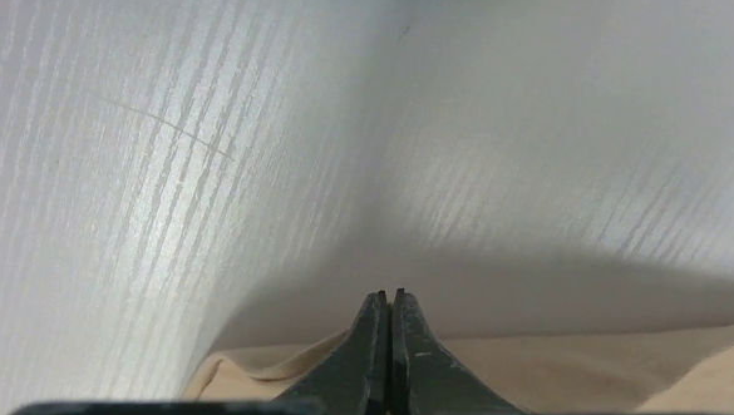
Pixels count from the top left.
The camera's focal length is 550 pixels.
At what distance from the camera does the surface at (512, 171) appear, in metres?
The depth is 0.166 m.
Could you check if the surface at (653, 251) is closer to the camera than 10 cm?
no
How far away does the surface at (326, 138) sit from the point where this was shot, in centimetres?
16.0 cm, roughly.
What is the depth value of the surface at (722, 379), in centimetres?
Approximately 19.5 cm.
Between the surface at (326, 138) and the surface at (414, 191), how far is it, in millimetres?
I'd say 31 mm.
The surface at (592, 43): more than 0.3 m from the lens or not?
no
